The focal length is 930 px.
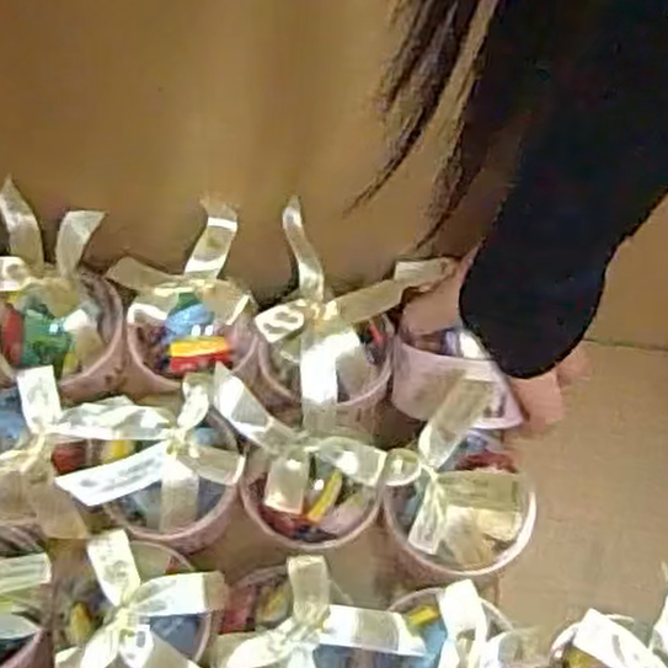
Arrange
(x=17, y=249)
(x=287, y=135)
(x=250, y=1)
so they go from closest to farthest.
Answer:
(x=250, y=1) → (x=287, y=135) → (x=17, y=249)

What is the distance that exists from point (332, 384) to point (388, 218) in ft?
0.33

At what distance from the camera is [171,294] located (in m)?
0.54

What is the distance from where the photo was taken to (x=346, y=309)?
53.3 centimetres

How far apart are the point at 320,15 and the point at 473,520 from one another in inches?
10.46

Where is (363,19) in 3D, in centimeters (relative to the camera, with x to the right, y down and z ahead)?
(1.2, -13.9, 41.5)

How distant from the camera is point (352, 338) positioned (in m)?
0.54

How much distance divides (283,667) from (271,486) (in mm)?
90

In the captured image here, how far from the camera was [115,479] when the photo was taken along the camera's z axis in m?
0.47

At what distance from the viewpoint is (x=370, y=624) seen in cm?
45.9

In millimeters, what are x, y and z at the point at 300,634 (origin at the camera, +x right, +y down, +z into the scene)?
(-17, 149, 456)

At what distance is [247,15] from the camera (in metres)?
0.42

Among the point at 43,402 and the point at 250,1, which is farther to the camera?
the point at 43,402

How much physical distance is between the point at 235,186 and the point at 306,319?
0.283 feet

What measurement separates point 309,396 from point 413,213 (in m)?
0.12

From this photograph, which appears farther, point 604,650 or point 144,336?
point 144,336

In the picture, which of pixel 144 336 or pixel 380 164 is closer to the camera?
pixel 380 164

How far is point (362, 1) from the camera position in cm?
40.8

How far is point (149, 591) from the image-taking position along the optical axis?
17.86 inches

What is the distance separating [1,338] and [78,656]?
0.21 metres

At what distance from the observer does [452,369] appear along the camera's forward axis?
0.53 metres

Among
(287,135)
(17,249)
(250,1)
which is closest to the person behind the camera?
(250,1)

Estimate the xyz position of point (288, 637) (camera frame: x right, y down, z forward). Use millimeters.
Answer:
(-23, 152, 459)
